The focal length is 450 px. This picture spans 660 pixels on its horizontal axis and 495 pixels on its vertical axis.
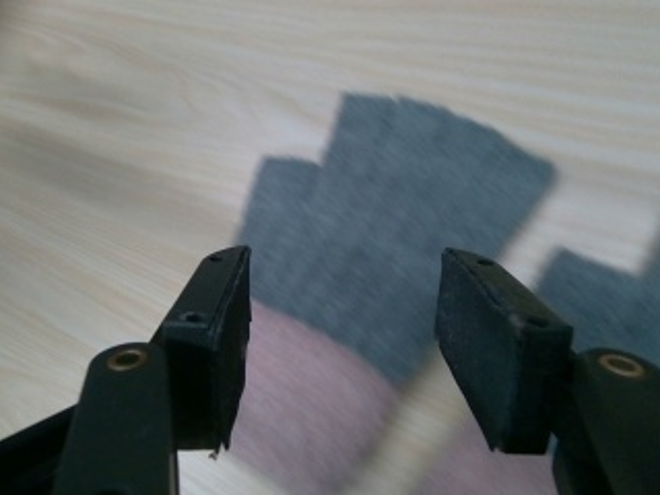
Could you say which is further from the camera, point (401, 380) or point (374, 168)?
point (374, 168)

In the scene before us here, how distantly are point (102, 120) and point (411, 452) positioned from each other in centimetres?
23.6

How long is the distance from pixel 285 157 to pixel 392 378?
4.18 inches

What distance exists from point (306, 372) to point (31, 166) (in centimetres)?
21.5

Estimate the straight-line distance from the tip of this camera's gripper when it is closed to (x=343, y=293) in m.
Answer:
0.058

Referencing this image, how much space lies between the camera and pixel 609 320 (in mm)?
149

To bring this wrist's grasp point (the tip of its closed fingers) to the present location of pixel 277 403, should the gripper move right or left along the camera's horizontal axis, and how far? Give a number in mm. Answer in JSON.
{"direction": "left", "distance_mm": 20}

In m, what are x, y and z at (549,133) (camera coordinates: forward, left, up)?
(0.184, -0.087, 0.046)

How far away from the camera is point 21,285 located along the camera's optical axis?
0.226 meters

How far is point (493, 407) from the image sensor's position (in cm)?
7.9

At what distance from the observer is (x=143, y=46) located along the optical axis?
0.264m

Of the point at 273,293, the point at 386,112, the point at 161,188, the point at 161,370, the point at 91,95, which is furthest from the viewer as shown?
the point at 91,95

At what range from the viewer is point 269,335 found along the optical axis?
0.545ft

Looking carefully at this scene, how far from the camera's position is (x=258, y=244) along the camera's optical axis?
0.611 ft

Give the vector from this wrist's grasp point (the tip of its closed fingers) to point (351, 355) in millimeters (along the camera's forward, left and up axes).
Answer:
(46, -6, -32)

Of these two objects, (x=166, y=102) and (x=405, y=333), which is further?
(x=166, y=102)

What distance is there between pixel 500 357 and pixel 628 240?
0.387ft

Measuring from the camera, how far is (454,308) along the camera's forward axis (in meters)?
0.096

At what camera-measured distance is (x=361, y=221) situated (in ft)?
0.590

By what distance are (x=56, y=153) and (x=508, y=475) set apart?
0.272m

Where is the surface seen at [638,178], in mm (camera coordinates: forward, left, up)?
(170, -112, 25)

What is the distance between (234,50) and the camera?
0.243 meters

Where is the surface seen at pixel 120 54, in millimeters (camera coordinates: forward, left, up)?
(267, 129, 119)

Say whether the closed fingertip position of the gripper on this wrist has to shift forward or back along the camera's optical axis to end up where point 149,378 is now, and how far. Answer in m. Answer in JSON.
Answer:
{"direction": "back", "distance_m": 0.051}

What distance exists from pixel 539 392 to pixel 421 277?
94 millimetres

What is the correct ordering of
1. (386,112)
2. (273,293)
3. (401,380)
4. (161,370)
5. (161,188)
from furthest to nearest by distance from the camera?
(161,188) > (386,112) > (273,293) > (401,380) > (161,370)

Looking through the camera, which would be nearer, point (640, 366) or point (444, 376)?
point (640, 366)
